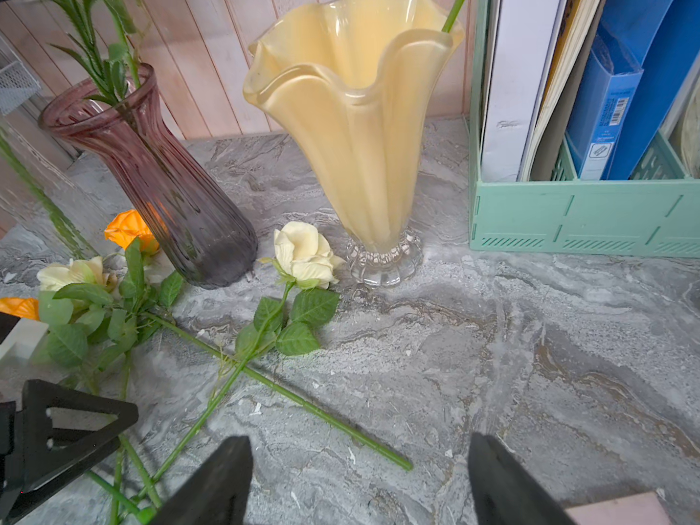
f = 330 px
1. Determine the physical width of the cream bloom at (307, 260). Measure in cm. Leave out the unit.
5.5
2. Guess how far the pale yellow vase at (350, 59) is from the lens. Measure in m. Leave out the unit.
0.272
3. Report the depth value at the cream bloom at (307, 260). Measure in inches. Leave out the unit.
13.8
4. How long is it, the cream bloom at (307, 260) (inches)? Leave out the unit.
3.1
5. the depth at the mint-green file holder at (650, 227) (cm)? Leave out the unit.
30.3
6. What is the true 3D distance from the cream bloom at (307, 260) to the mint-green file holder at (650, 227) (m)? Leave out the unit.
0.330
